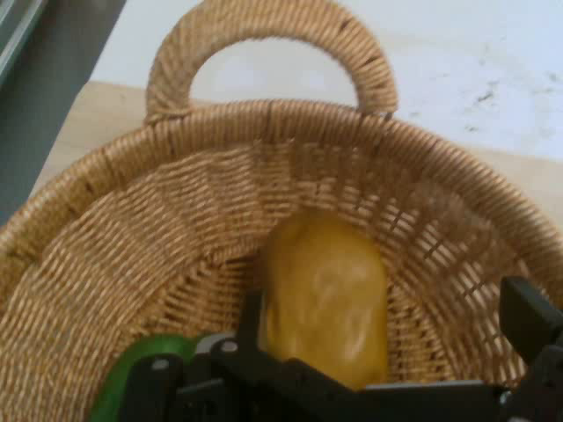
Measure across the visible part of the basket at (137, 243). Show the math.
Physical span ≈ 19.9 cm
Edges: (8, 221), (505, 180)
Span in pixels = √((505 - 8)² + (221 - 180)²) = 499 px
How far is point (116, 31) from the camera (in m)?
0.368
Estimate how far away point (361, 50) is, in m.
0.208
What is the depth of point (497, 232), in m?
0.223
